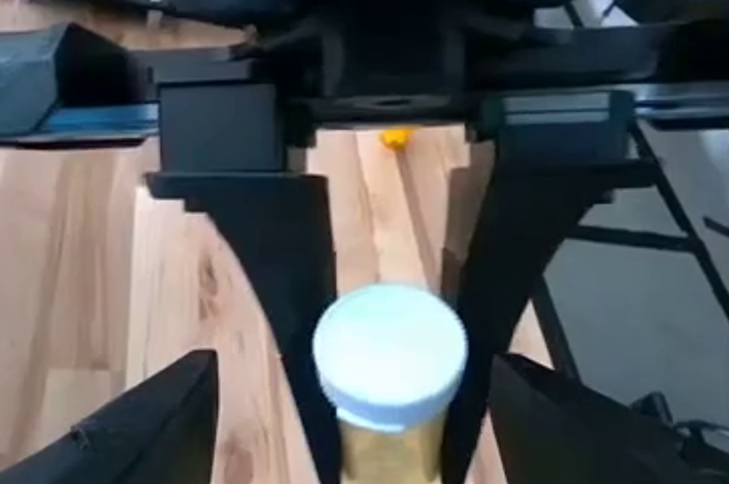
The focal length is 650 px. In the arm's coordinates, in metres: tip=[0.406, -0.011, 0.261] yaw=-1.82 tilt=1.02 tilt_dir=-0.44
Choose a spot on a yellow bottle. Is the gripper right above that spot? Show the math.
Yellow bottle: pixel (389, 413)
Spot straight below the gripper: (368, 384)
Error right in the picture ≈ 0.003 m
Error up in the picture ≈ -0.005 m
Picture right, in the arm's axes = (cos(yaw), sin(yaw)) = (cos(-1.82), sin(-1.82)) = (-0.247, -0.969)
Picture up, in the arm's axes = (-sin(yaw), cos(yaw)) = (0.969, -0.247)
Move = error right × picture right + error up × picture up = 0.003 × (-0.247, -0.969) + (-0.005) × (0.969, -0.247) = (-0.006, -0.002) m
New position = tip + move = (0.406, -0.011) + (-0.006, -0.002) = (0.400, -0.013) m
Distance to move = √((-0.006)² + (-0.002)²) = 0.006 m
Lined up (within 0.02 m)? 0.006 < 0.02, so yes
